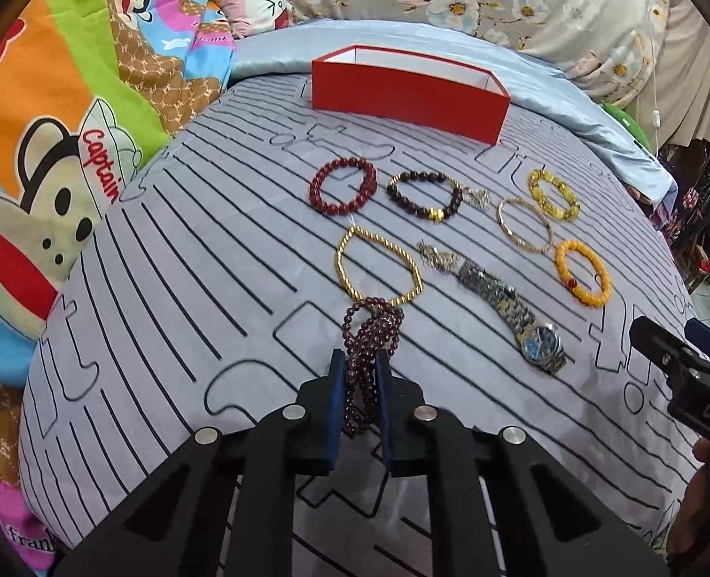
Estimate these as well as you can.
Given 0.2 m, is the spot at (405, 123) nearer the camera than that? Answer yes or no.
No.
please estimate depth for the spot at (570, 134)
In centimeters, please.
Roughly 38.4 cm.
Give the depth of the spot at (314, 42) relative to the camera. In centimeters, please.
Roughly 47.8 cm.
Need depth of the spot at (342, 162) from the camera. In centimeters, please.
Roughly 22.9 cm.
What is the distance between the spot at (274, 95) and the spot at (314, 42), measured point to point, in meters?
Roughly 0.318 m.
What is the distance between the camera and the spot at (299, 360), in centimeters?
Roughly 13.7 cm.
